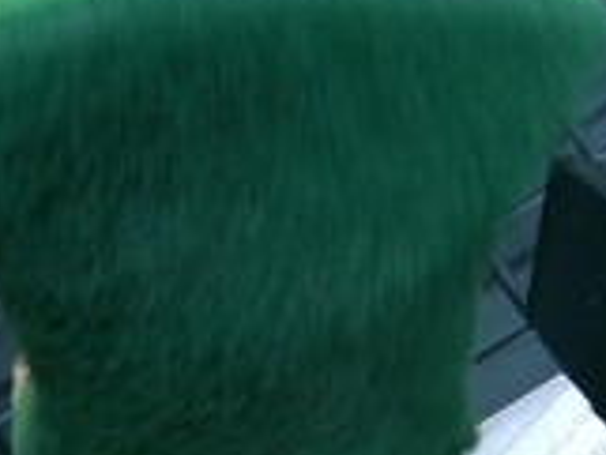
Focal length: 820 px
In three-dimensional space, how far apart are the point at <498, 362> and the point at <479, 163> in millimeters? 127 mm.
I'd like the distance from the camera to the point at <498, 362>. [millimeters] 204 mm.
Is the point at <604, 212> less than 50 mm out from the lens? No.
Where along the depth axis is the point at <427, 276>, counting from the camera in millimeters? 89 mm.
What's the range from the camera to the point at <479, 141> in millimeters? 85 mm.
